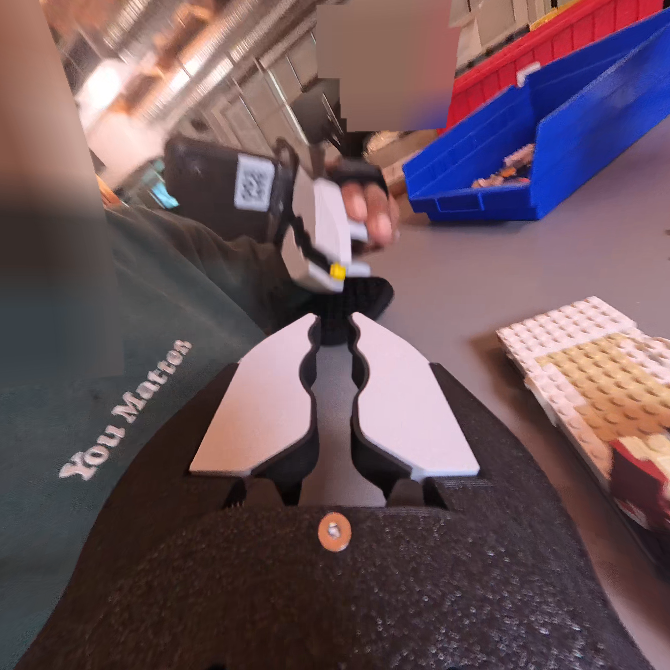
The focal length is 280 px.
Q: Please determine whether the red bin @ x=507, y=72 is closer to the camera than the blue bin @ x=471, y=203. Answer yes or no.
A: No
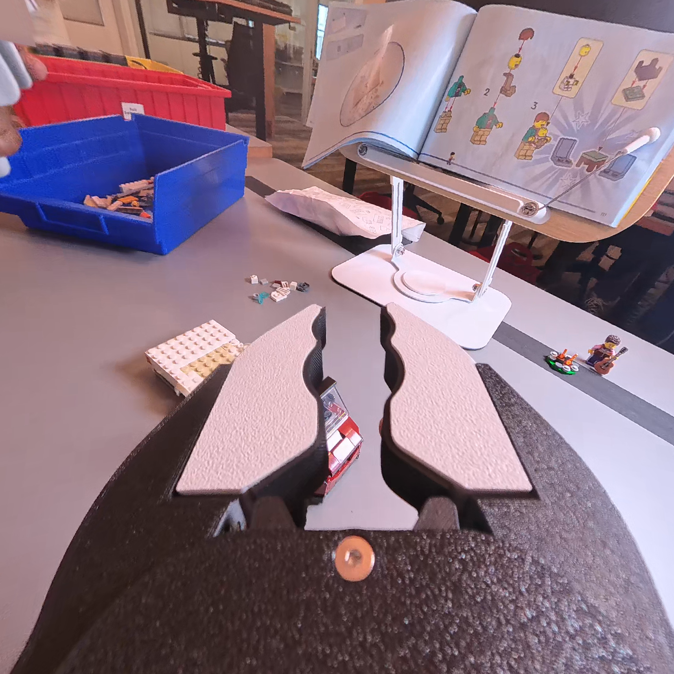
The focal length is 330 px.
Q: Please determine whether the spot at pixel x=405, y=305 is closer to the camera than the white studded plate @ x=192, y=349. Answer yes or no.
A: No
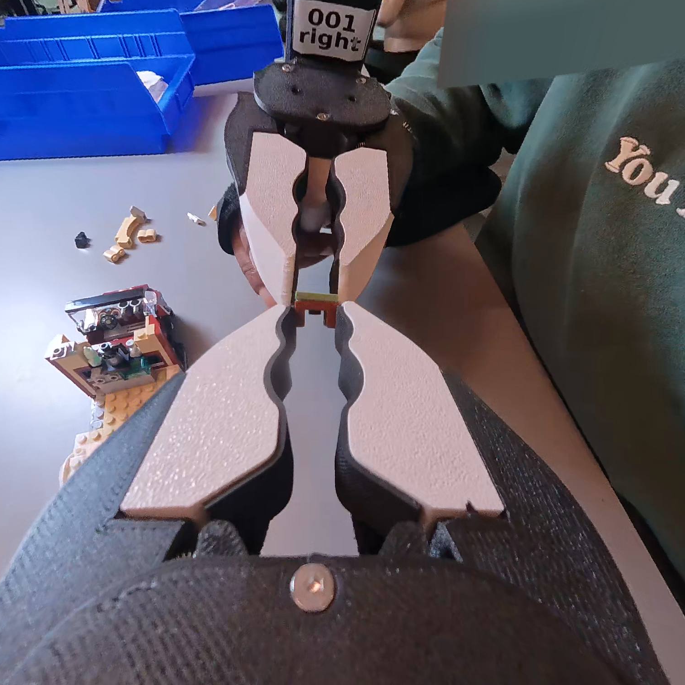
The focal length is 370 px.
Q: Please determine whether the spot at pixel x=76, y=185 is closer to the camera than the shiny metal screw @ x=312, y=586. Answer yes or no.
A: No
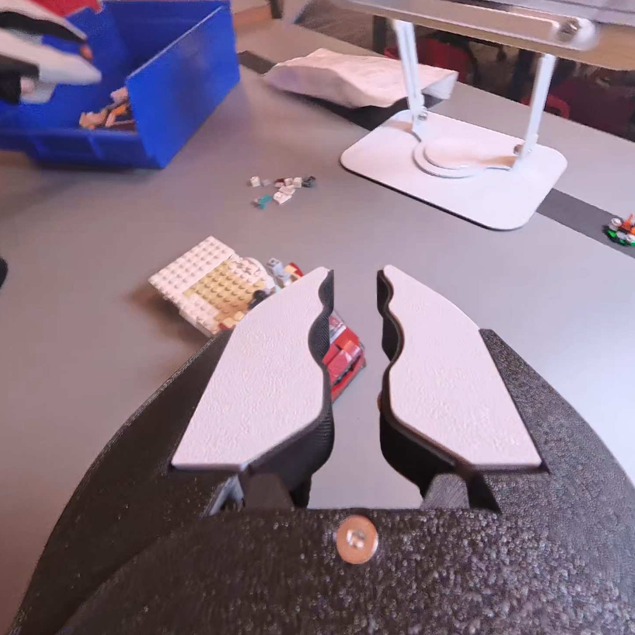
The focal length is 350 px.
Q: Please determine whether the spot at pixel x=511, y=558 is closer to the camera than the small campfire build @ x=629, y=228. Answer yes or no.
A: Yes
